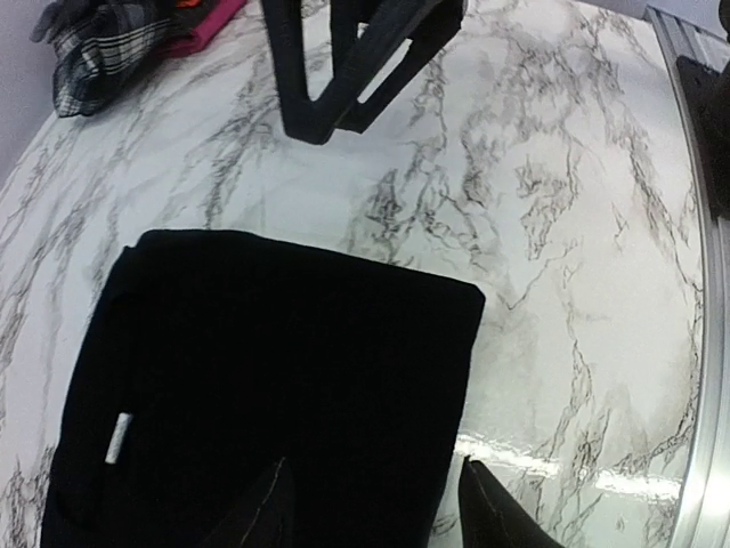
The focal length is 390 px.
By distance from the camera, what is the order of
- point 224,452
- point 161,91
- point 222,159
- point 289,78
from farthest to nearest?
point 161,91
point 222,159
point 224,452
point 289,78

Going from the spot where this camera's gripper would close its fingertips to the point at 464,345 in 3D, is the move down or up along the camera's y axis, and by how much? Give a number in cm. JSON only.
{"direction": "up", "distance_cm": 2.4}

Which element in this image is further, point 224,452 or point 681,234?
point 681,234

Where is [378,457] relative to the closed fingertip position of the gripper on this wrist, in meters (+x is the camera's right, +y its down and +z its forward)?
(0.002, 0.026, 0.069)

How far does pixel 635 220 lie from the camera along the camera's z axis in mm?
200

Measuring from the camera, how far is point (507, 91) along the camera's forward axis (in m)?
0.251

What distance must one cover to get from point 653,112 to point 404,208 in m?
0.226

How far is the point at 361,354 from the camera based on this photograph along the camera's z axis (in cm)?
17.9

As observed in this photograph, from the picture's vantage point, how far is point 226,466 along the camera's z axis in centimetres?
16.7

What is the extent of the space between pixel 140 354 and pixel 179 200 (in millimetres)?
116

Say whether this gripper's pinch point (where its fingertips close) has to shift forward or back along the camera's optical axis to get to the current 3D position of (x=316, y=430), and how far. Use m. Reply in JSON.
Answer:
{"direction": "forward", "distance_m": 0.077}

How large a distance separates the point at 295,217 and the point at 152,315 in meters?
0.106

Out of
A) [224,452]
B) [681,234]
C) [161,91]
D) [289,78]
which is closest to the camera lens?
[289,78]

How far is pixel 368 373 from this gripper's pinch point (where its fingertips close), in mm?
83

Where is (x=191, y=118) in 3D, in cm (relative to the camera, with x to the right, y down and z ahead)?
(-15.6, -14.1, 28.7)

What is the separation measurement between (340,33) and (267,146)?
0.110 m

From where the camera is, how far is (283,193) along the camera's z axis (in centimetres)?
23.9

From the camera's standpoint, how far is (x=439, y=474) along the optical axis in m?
0.157

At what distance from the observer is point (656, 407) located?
160mm

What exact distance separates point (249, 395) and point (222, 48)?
0.344 m

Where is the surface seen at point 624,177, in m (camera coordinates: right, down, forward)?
(0.168, -0.069, 0.213)

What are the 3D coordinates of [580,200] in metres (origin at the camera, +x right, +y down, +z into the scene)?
(0.128, -0.050, 0.210)

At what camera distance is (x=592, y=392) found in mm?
170

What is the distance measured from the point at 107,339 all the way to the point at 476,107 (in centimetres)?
28.9

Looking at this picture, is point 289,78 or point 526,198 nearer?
point 289,78

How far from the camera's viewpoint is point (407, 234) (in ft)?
0.709

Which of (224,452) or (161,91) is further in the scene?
(161,91)
